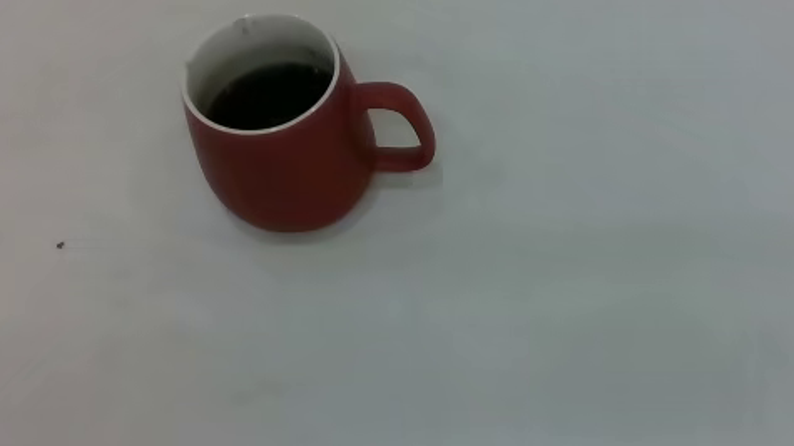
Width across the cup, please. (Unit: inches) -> 3.8 in
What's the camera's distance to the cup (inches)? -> 20.4 in
